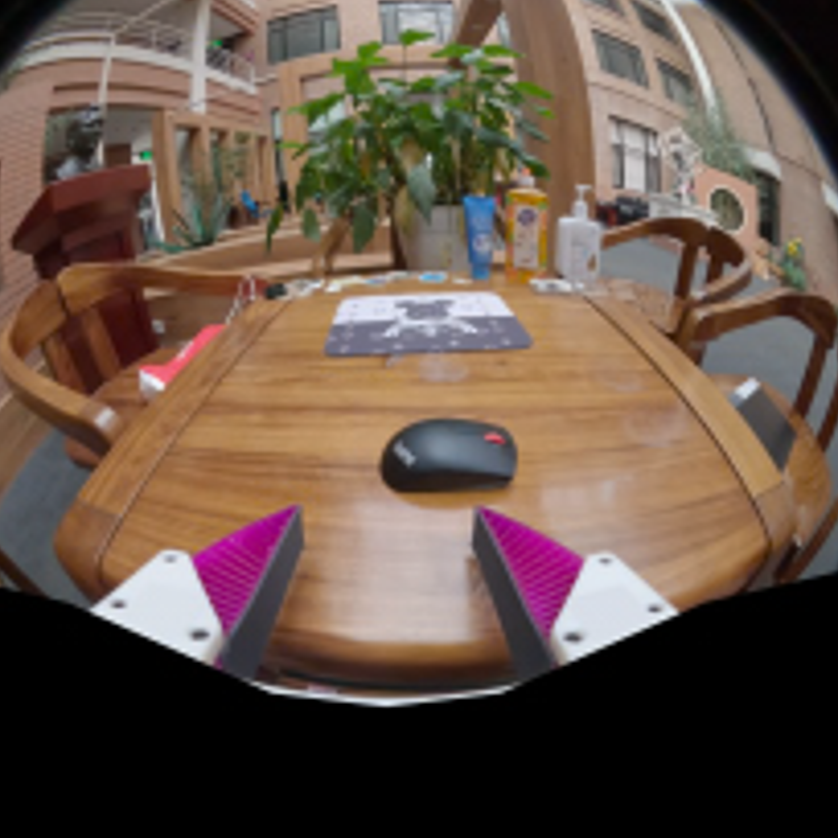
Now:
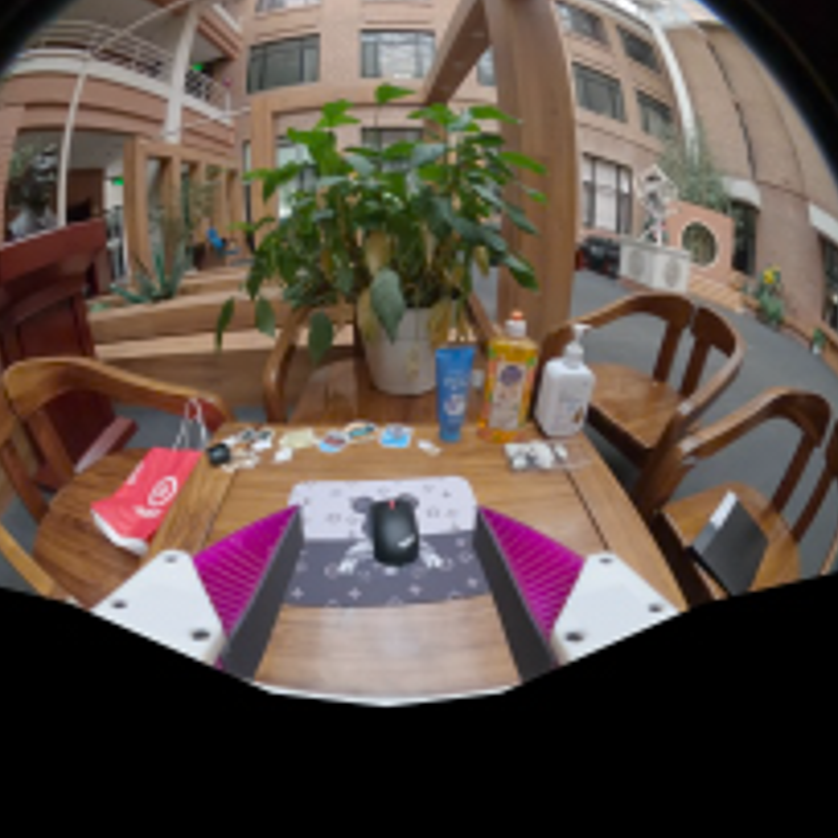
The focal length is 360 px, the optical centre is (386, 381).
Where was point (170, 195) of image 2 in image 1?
[201, 161]
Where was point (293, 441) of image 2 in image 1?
[342, 282]
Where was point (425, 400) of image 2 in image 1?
hidden
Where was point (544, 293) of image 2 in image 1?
hidden
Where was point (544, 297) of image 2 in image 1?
hidden
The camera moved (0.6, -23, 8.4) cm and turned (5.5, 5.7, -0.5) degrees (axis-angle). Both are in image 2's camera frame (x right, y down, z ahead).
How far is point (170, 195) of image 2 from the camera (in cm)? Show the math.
In image 1: (201, 161)
Lens distortion: too large to triangulate
Estimated depth ~ 459.6 cm
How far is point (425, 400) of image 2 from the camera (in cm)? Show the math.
In image 1: hidden, so can't triangulate
Estimated depth ~ 103.7 cm
